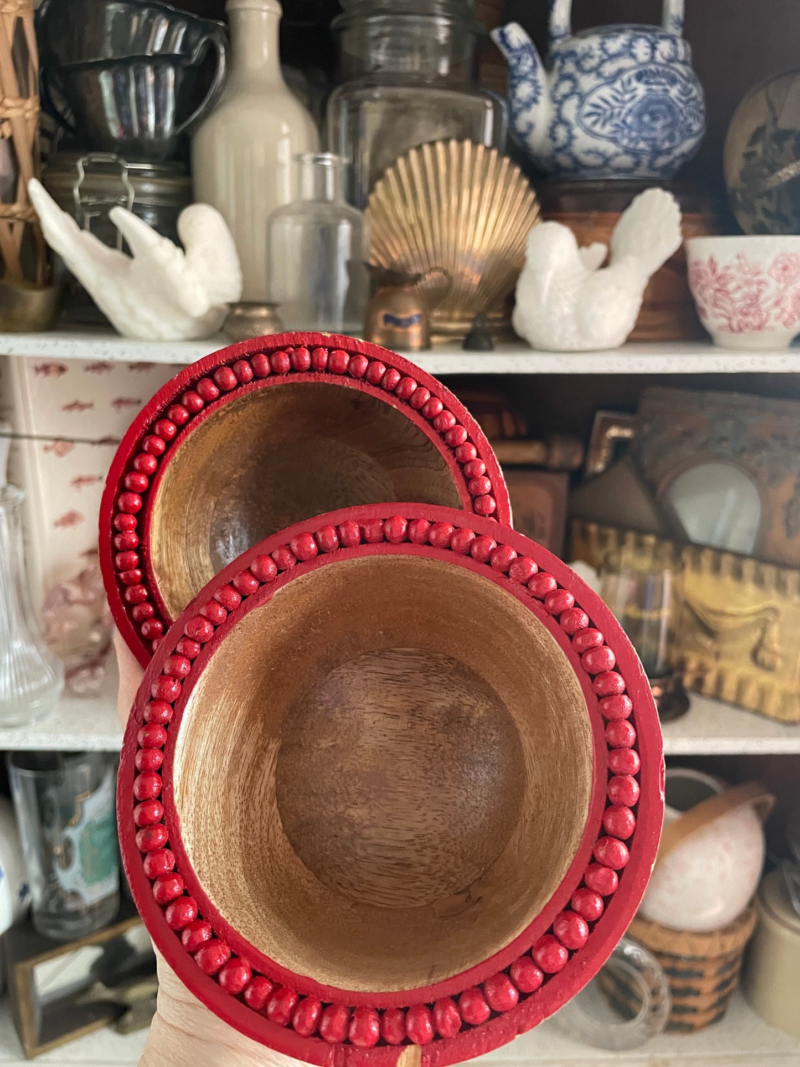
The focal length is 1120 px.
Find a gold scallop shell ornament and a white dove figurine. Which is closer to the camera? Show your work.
Gold scallop shell ornament: pixel (454, 226), depth ≈ 70.1 cm
White dove figurine: pixel (151, 270), depth ≈ 63.1 cm
Comparison: 63.1 < 70.1
Closer to the camera: white dove figurine
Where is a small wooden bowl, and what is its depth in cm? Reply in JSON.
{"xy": [273, 464], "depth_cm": 46.1}
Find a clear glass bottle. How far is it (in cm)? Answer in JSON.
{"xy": [318, 253], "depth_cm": 68.7}
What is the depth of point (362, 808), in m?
0.431
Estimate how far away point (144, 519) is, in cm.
42.9
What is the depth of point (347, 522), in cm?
37.9
